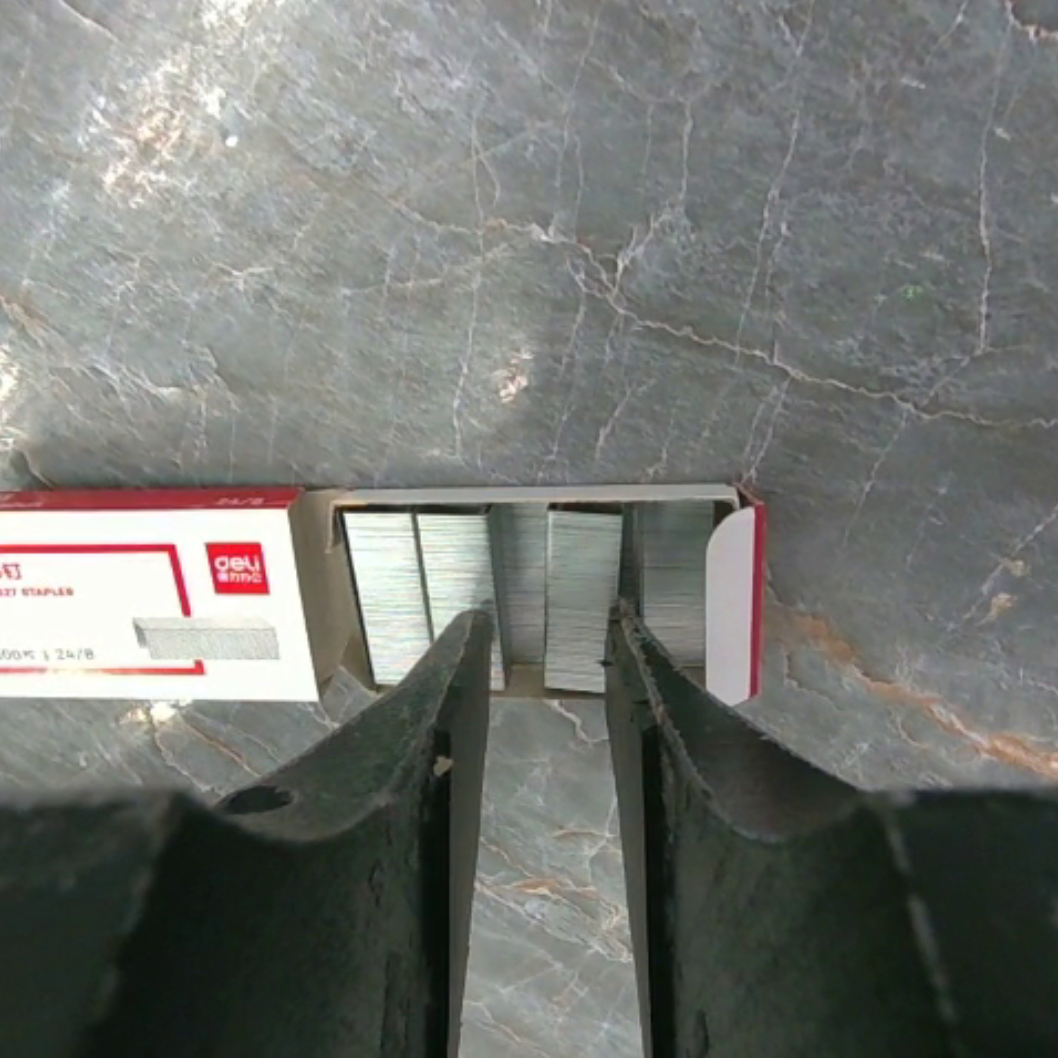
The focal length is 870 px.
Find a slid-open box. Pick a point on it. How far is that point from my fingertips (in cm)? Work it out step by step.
Where the fingertips would meet: at (545, 634), depth ≈ 14.9 cm
Slid-open box: at (191, 594), depth ≈ 15.2 cm
Ahead = object depth - fingertip depth = 15.2 - 14.9 = 0.3 cm
Right of the fingertips ≈ -6.2 cm
Down from the fingertips ≈ -0.7 cm
Distance = √(ahead² + right² + down²) = √(0.3² + (-6.2)² + (-0.7)²) = 6.2 cm
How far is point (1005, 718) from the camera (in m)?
0.157
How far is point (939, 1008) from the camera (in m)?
0.033
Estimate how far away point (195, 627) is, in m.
0.154
